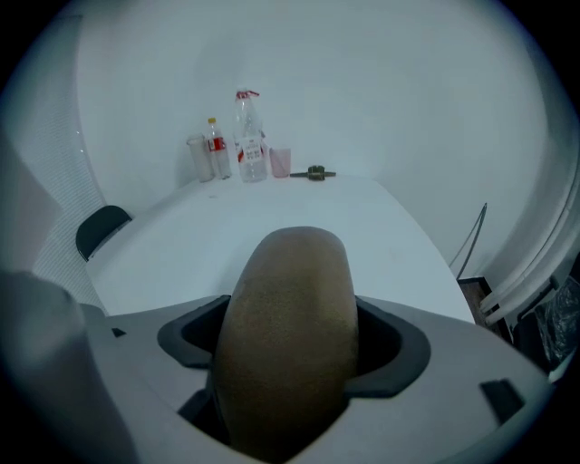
Find the depth of the spot at pixel [212, 192]. 17 inches
What's the depth of the spot at pixel [172, 253] in this frame? 8 inches
Which of these is closer to the viewer: the spot at pixel [185, 297] or the spot at pixel [224, 202]? the spot at pixel [185, 297]
Estimate depth: the spot at pixel [263, 222]. 11 inches
dist the spot at pixel [172, 253] to the spot at pixel [185, 297]? 4 inches
